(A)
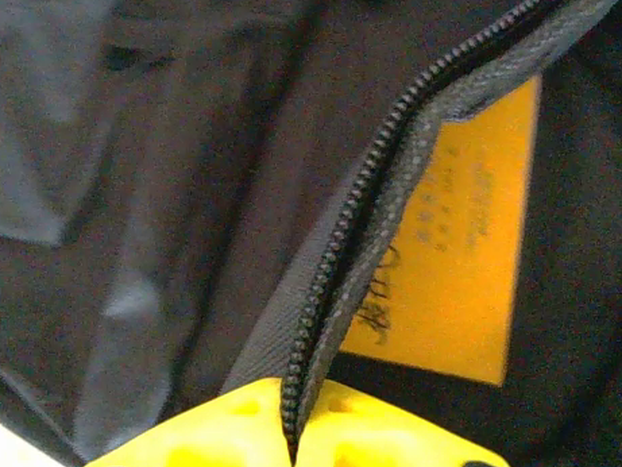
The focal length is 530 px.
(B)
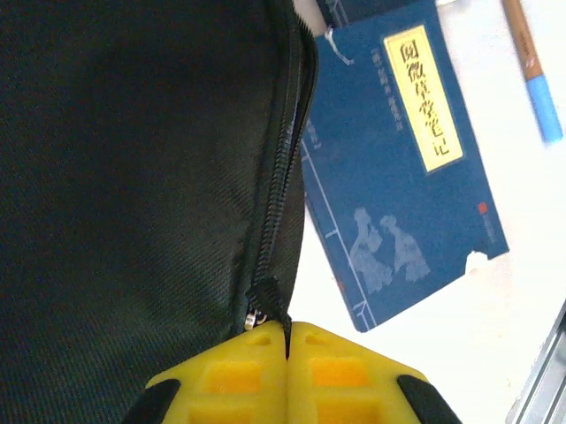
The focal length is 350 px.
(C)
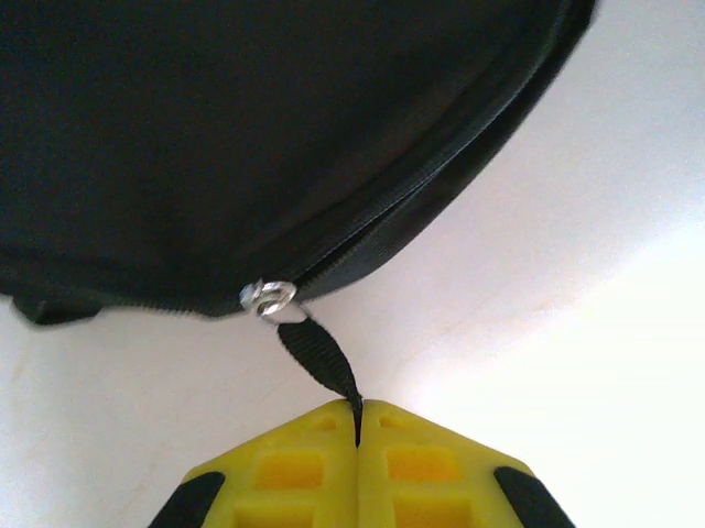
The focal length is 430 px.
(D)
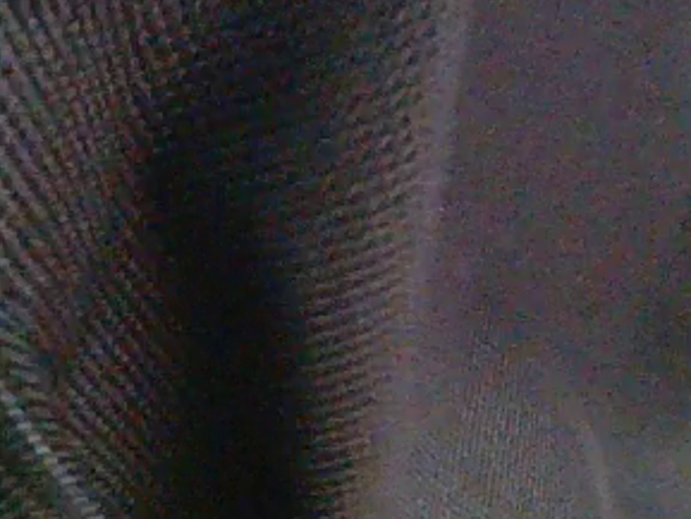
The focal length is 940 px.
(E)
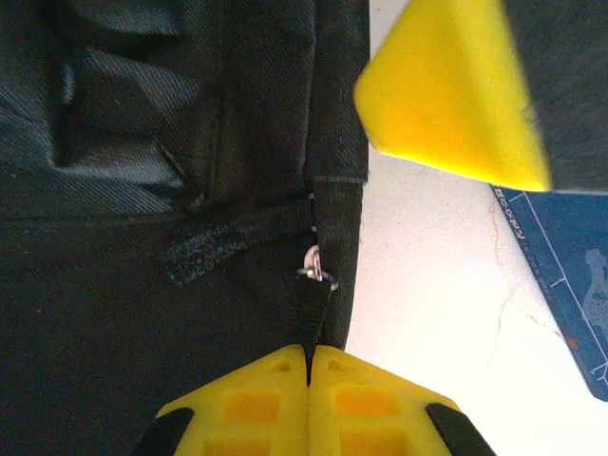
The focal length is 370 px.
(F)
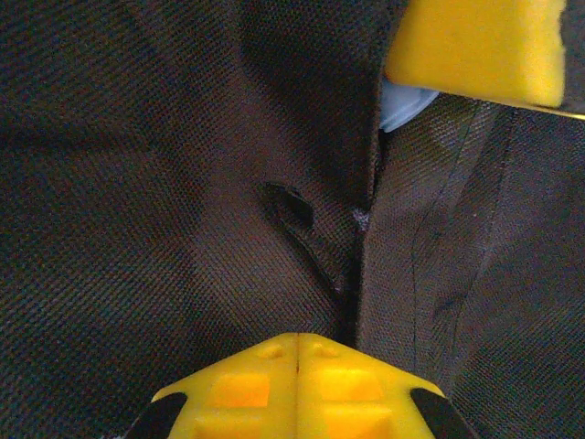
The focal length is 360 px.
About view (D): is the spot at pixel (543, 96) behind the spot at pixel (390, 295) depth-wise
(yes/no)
Yes

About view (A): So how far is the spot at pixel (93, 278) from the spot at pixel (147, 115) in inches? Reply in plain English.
3.1 in

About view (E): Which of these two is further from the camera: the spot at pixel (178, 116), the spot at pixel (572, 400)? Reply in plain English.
The spot at pixel (572, 400).

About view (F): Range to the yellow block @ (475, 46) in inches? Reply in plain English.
I'd estimate 2.5 in.

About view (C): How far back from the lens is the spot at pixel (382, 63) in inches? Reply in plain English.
I'd estimate 7.6 in.

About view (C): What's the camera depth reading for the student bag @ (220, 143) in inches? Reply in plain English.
The student bag @ (220, 143) sits about 7.4 in away.

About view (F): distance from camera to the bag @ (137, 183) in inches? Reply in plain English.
It's about 3.3 in away.

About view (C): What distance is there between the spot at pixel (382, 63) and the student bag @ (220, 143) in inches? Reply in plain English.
My estimate is 3.2 in.

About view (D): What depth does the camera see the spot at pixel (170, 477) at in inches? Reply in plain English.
That's 3.5 in.

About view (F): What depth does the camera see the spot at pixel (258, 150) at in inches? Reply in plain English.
It's 3.8 in away.

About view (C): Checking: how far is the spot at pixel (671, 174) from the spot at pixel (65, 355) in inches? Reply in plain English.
Estimated: 11.1 in.

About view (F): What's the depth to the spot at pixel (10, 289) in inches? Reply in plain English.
I'd estimate 2.9 in.

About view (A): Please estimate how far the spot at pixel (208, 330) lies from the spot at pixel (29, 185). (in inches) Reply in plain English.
About 4.4 in apart.

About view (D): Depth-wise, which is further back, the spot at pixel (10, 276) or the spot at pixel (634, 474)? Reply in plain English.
The spot at pixel (634, 474) is farther.

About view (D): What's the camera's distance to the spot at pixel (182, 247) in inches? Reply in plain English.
The camera is 3.5 in from the spot at pixel (182, 247).

